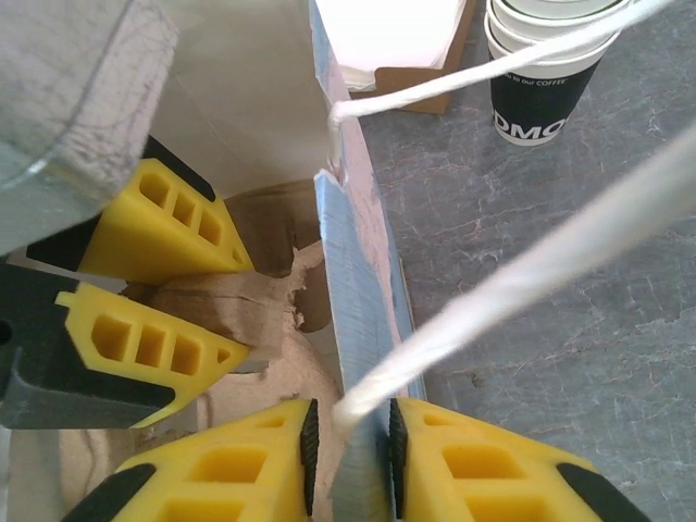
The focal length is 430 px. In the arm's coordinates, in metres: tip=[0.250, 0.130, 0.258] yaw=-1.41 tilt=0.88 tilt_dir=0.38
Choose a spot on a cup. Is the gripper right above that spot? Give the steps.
Cup: pixel (535, 98)
Going straight down, the gripper lands at: (354, 417)
Offset right in the picture ≈ 0.096 m
Offset up in the picture ≈ 0.228 m
Picture right, in the arm's axes = (cos(yaw), sin(yaw)) = (cos(-1.41), sin(-1.41)) = (0.160, -0.987)
Picture up, in the arm's axes = (-sin(yaw), cos(yaw)) = (0.987, 0.160)
Move = offset right · picture right + offset up · picture up = 0.096 · (0.160, -0.987) + 0.228 · (0.987, 0.160) = (0.240, -0.058) m
Target = tip + move = (0.250, 0.130) + (0.240, -0.058) = (0.490, 0.072) m
Length of the move = √(0.240² + (-0.058)²) = 0.247 m
Lined up (within 0.02 m)? 0.247 ≥ 0.02, so no
